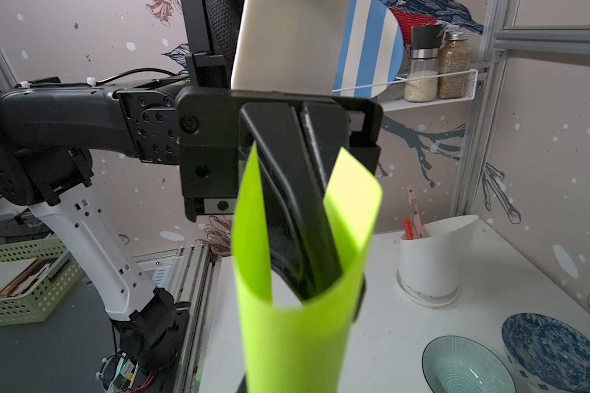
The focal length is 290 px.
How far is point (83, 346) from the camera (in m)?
0.58
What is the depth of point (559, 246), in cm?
57.3
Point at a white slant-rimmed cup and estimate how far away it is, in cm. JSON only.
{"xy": [429, 256], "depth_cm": 50.6}
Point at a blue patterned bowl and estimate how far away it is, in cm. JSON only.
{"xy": [554, 353], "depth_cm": 44.6}
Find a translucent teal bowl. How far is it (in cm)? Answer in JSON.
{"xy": [468, 376], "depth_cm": 42.5}
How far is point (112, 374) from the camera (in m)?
0.50
